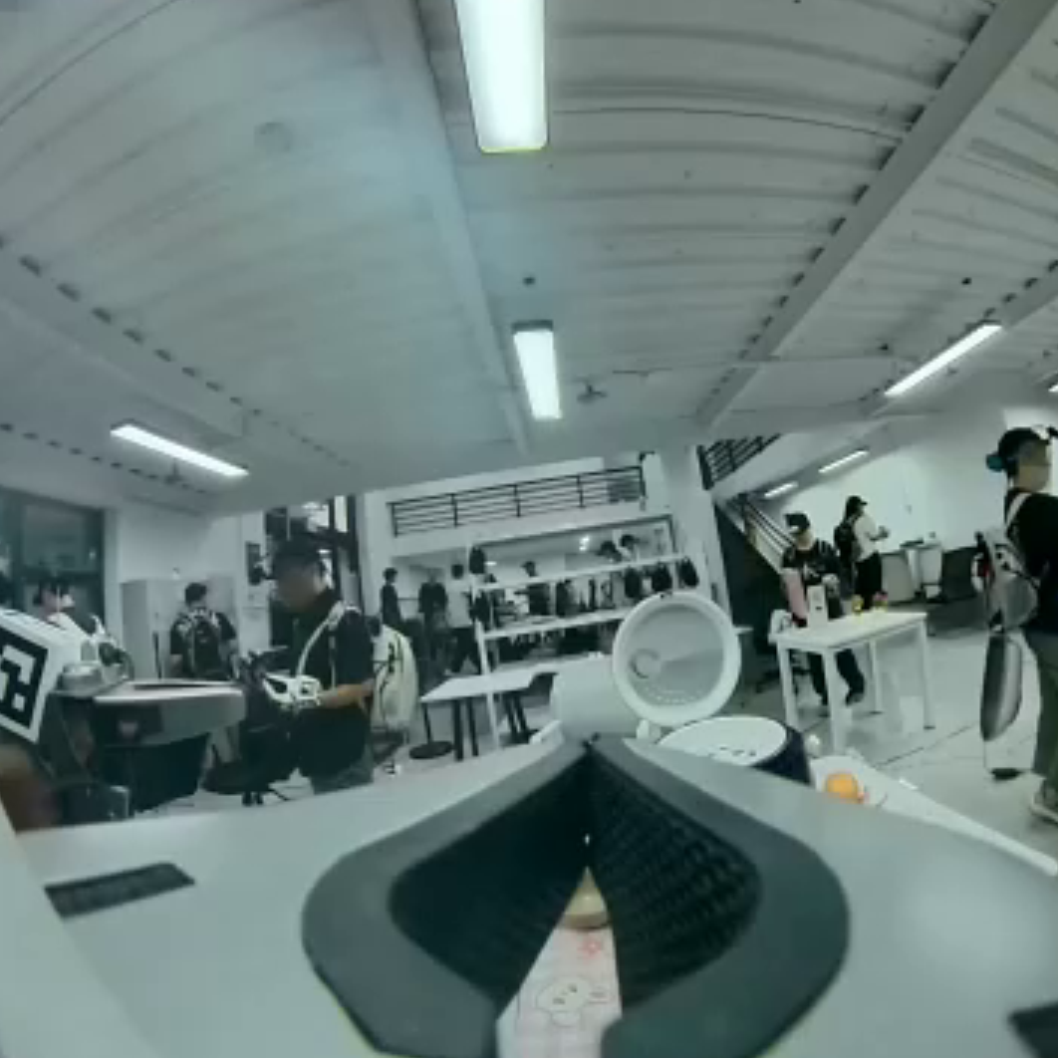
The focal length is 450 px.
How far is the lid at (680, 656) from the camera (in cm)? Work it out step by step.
Real span: about 26.8 cm
Endpoints: (631, 706), (724, 613)
Apparent span = sqrt((724 - 631)^2 + (706 - 613)^2) = 132 px
Depth = focal length * real span / apparent span = 450 * 26.8 / 132 = 91.4 cm
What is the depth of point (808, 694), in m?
3.52
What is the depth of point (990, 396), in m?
3.65
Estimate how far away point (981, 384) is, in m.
3.71
